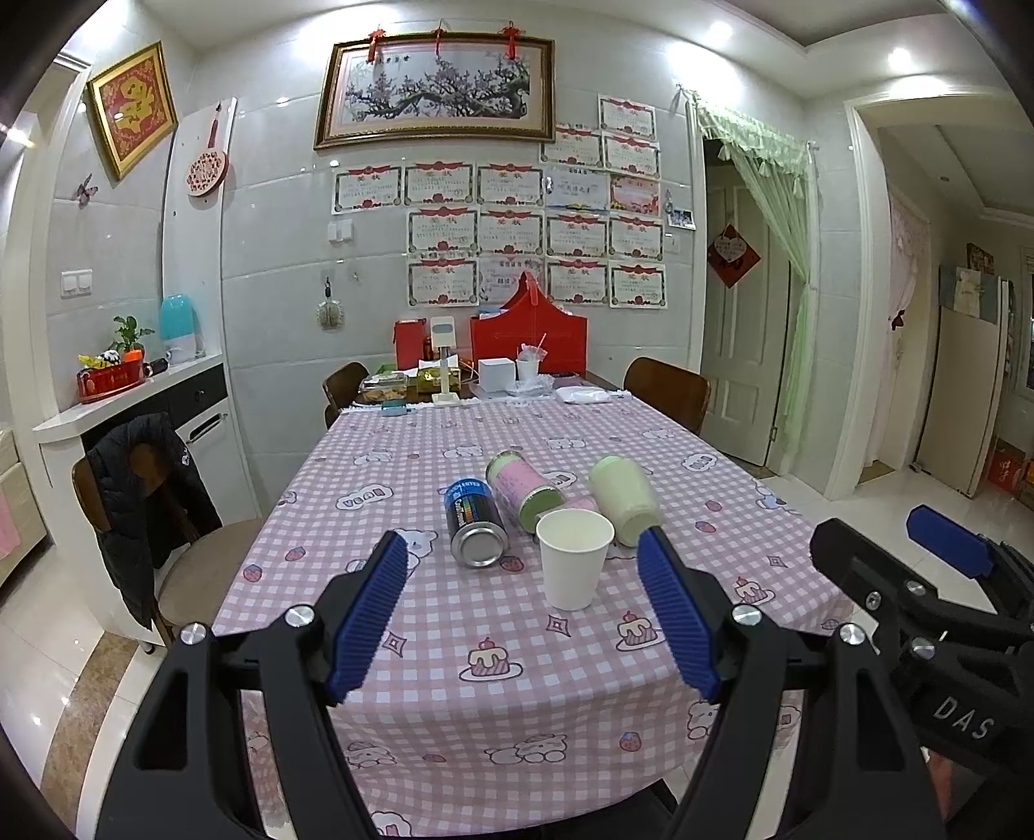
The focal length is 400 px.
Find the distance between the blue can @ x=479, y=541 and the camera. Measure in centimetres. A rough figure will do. Approx. 42 centimetres.
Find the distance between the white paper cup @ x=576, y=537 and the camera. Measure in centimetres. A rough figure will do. Approx. 37 centimetres.
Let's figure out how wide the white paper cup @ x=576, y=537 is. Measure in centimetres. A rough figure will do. Approx. 6 centimetres.
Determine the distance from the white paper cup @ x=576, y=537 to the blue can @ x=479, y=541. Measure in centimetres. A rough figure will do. Approx. 11 centimetres.
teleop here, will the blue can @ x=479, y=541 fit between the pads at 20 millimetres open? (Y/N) N.
